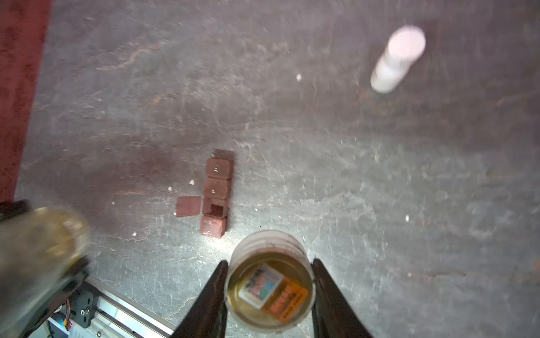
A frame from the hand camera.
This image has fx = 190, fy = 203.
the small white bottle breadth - 3.3 centimetres
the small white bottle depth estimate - 18.6 centimetres
